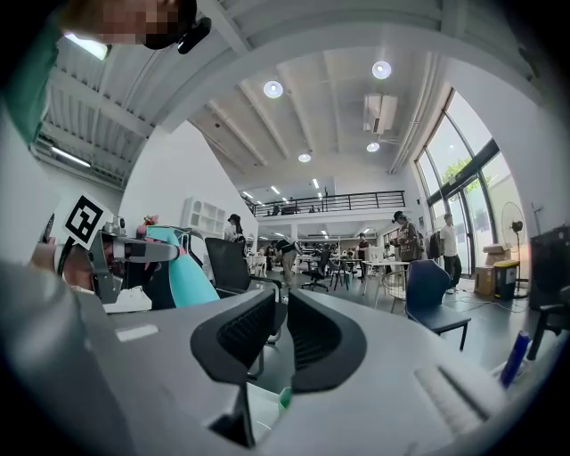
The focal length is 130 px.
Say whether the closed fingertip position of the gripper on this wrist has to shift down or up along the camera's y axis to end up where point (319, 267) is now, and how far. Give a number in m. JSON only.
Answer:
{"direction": "down", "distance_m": 0.921}

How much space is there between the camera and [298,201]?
22.858 feet

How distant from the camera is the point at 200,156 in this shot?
266.9 centimetres

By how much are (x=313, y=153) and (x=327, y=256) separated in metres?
5.148

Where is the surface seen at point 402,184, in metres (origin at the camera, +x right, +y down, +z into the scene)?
(4.964, -1.624, 4.442)

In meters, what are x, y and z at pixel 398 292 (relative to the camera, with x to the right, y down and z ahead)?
(1.129, 0.679, 0.996)

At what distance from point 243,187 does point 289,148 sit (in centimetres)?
340.1

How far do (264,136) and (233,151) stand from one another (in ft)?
5.745

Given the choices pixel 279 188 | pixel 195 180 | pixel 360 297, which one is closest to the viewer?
pixel 360 297

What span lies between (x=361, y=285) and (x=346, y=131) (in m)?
5.457

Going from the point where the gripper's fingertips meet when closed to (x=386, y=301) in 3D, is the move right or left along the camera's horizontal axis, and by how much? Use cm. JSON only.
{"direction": "right", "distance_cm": 174.9}

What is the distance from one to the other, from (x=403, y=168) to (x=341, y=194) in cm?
283.9

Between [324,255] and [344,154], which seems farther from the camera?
[344,154]

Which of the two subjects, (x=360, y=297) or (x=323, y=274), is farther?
(x=323, y=274)

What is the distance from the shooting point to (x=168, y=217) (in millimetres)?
2039

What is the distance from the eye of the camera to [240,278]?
1.074 m

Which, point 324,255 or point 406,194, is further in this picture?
point 406,194

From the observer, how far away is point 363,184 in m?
5.219

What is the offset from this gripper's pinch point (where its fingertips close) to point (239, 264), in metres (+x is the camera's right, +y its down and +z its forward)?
(-0.396, 0.315, 1.055)

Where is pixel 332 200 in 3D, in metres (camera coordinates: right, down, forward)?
(2.137, -0.991, 5.615)

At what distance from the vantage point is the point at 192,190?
2.519m

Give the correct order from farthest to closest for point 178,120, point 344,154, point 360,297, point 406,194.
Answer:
point 344,154, point 406,194, point 360,297, point 178,120

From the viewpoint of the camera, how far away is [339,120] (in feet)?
13.354

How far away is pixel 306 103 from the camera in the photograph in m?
3.716

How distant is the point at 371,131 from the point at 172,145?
513.7cm

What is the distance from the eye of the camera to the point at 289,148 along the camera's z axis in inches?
231.42

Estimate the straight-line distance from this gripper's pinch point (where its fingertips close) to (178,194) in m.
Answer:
3.000
